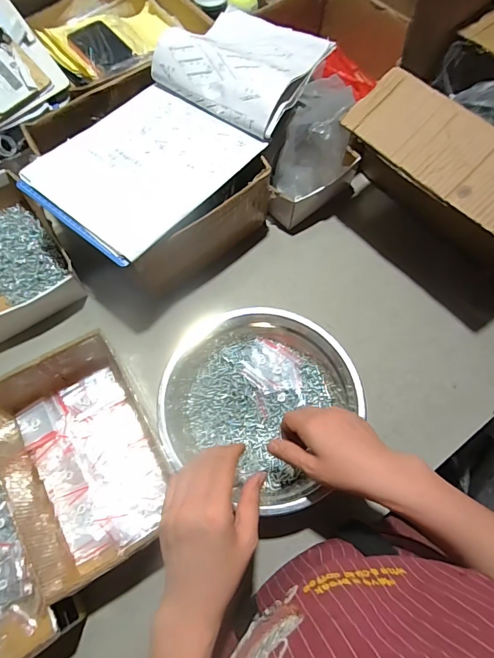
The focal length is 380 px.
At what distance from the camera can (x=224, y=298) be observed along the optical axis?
615mm

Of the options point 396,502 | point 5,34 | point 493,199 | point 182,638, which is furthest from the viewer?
point 5,34

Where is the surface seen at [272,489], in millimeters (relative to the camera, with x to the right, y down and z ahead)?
(31, 195, 462)

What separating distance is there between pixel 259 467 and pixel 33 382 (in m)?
0.316

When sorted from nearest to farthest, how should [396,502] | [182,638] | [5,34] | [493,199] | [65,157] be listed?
1. [182,638]
2. [396,502]
3. [493,199]
4. [65,157]
5. [5,34]

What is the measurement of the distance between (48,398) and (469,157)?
655 millimetres

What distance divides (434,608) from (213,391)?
0.329m

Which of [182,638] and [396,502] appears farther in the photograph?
[396,502]

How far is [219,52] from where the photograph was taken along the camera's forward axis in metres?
0.571

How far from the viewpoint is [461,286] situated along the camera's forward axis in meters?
0.626

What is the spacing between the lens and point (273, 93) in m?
0.551

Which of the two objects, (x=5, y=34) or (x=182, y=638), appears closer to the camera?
(x=182, y=638)

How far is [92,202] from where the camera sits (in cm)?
51.4

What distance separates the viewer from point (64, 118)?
1.995 feet

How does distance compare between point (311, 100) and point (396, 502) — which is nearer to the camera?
point (396, 502)

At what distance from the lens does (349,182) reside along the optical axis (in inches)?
27.95

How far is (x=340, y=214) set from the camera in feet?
2.330

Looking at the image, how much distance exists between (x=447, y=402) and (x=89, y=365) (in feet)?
1.641

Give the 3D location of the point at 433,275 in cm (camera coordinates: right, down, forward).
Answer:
(31.5, -9.0, 64.7)

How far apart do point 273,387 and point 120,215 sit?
306 millimetres

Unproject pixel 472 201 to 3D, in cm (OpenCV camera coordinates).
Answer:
(29.0, -16.4, 49.7)

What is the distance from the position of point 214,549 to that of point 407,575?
0.157 metres

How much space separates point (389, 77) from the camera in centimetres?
55.4
